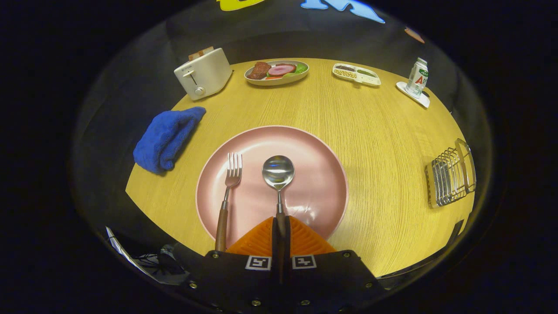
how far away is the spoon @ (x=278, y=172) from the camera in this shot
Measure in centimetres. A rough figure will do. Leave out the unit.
19

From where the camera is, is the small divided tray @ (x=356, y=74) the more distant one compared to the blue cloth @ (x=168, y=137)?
Yes

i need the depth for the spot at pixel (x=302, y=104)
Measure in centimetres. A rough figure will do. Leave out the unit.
29

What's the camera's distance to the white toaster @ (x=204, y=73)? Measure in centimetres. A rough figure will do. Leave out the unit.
28

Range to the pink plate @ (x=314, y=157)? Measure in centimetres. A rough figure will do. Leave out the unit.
20

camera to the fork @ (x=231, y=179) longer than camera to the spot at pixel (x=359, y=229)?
Yes

